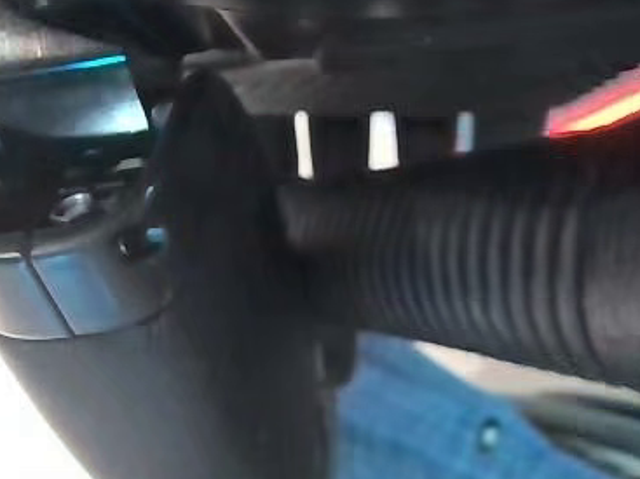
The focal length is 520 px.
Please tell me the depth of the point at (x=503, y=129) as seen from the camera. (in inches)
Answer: Depth: 3.6 inches.
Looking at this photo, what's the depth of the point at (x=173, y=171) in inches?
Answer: Around 2.5 inches.
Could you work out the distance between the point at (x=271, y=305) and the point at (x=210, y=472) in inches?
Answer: It comes to 1.0 inches.
